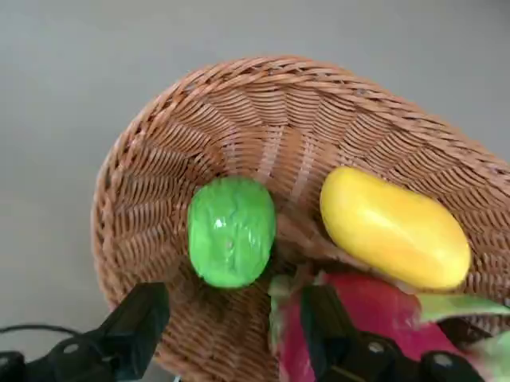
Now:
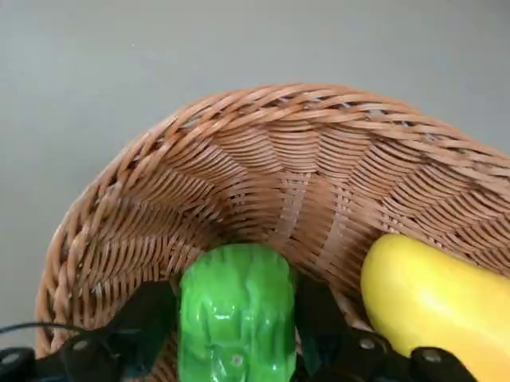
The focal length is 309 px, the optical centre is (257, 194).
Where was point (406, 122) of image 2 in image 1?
[342, 81]
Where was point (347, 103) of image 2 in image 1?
[299, 69]
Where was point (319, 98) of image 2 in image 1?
[279, 65]
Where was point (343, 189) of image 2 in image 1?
[310, 137]
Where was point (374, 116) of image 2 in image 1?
[319, 77]
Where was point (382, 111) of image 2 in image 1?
[325, 73]
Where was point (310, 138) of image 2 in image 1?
[277, 96]
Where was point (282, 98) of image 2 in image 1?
[253, 66]
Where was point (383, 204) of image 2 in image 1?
[341, 148]
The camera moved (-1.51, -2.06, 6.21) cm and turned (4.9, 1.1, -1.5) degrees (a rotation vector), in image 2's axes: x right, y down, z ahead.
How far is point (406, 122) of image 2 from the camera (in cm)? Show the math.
Same point in image 1: (342, 81)
Lens distortion: small
Without the rotation = (342, 81) rotated by (-4.9, -1.1, 1.5) degrees = (336, 113)
Parallax in x = 336 - 406 = -70 px
Pixels from centre = 336 - 257 = 79 px
Depth = (focal length · move right - pixels from centre · move ahead) / parallax = (309 · (-1.51) - 79 · 6.21) / (-70) = (-466.59 - 490.59) / (-70) = -957.18 / (-70) = 13.7 cm
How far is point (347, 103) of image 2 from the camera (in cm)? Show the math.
Same point in image 1: (299, 69)
Lens distortion: small
Without the rotation = (299, 69) rotated by (-4.9, -1.1, 1.5) degrees = (295, 100)
Parallax in x = 295 - 347 = -52 px
Pixels from centre = 295 - 257 = 38 px
Depth = (focal length · move right - pixels from centre · move ahead) / parallax = (309 · (-1.51) - 38 · 6.21) / (-52) = (-466.59 - 235.98) / (-52) = -702.57 / (-52) = 13.5 cm
